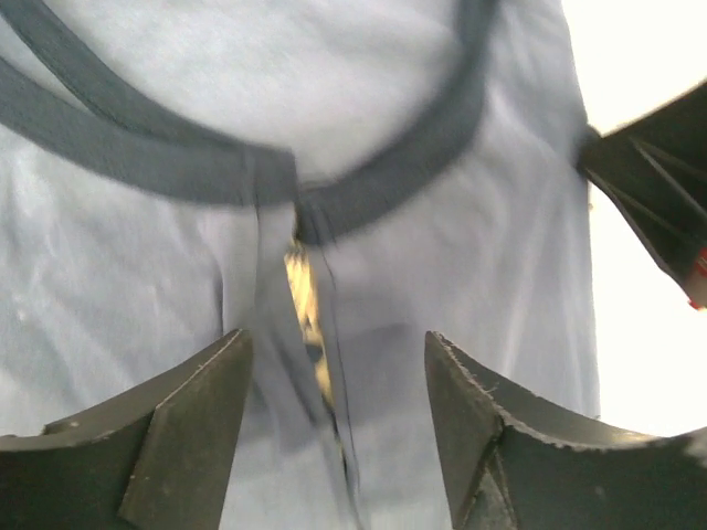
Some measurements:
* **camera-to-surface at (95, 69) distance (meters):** 0.14
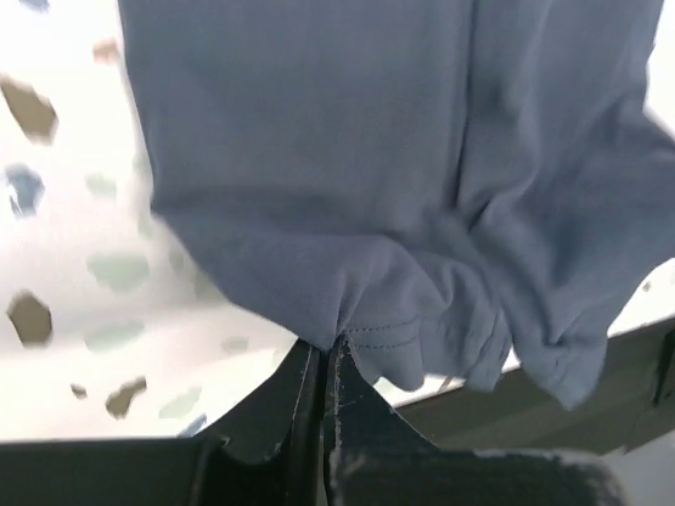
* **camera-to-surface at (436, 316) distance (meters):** 0.19
